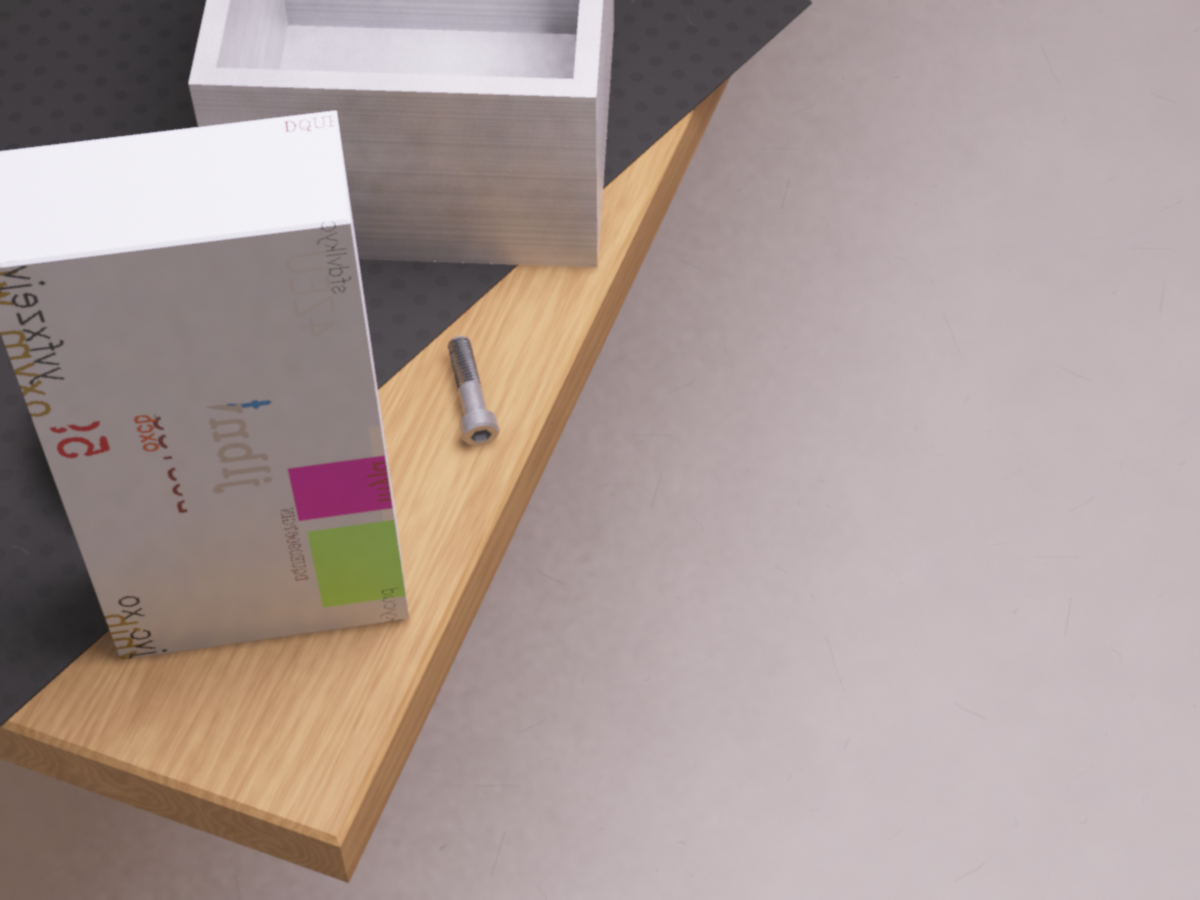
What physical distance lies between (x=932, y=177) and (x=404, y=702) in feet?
3.368

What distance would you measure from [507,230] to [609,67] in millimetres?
89

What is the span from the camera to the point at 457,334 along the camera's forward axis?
737 millimetres

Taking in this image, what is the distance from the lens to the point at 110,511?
602 mm

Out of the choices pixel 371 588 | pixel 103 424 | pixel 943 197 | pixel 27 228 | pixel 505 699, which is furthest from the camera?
pixel 943 197

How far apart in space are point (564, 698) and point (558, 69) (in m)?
0.628

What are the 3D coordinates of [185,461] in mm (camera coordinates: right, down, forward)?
(-110, 3, 589)

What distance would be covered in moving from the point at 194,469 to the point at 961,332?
998mm

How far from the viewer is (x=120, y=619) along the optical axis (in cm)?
64.6

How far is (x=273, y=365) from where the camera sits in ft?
1.843

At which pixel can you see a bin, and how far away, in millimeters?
(434, 132), 702 millimeters

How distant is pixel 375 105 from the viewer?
0.693 metres

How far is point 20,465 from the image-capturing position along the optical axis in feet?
2.318

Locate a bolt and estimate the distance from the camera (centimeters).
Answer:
(471, 395), 71.0 centimeters

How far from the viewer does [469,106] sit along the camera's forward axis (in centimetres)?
69.1

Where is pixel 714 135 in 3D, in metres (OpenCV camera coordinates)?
(0.084, -0.231, 1.627)

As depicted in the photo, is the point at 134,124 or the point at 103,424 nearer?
the point at 103,424

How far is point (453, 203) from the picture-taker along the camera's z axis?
0.729 m

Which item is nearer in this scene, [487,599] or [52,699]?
[52,699]
